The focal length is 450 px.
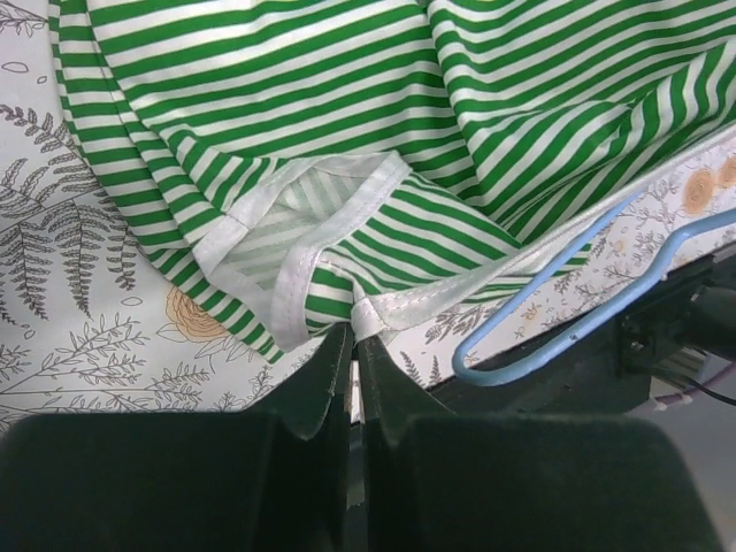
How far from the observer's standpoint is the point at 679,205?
376mm

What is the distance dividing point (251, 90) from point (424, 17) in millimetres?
85

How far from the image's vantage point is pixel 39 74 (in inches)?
7.23

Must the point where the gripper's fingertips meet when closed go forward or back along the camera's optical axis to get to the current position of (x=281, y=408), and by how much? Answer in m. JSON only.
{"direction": "back", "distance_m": 0.070}

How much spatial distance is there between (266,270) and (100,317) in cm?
9.1

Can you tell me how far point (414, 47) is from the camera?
20.7 centimetres

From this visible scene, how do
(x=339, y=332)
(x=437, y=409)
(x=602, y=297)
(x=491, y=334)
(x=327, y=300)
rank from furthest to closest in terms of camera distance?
1. (x=602, y=297)
2. (x=491, y=334)
3. (x=327, y=300)
4. (x=339, y=332)
5. (x=437, y=409)

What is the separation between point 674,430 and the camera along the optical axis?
485 mm

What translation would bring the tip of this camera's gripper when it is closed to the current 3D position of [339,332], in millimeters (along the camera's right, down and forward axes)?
(-4, -3, -17)

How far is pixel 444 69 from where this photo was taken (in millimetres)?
202

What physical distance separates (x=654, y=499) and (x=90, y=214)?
0.231m

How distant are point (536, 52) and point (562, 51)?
1.4cm

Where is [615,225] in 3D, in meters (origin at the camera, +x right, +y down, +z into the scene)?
(0.202, -0.043, 0.351)

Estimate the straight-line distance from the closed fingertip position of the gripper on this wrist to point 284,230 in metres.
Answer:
0.076

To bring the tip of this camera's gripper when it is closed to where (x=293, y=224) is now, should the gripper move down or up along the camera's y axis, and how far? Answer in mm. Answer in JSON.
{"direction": "up", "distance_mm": 43}

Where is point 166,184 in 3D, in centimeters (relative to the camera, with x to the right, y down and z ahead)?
(-8.5, -4.2, 19.8)

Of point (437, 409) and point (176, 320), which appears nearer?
point (437, 409)

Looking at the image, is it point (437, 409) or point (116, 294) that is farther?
point (116, 294)

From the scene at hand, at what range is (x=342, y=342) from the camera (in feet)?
0.402

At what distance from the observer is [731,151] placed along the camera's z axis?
1.261ft

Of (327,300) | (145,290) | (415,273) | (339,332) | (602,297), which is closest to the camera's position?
(339,332)

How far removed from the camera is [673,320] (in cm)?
40.8

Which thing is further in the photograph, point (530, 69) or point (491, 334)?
point (491, 334)

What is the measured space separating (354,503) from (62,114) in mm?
195

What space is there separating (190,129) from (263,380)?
0.473 ft

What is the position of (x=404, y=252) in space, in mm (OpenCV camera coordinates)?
(20, -13, 204)

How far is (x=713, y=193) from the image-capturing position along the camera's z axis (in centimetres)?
39.1
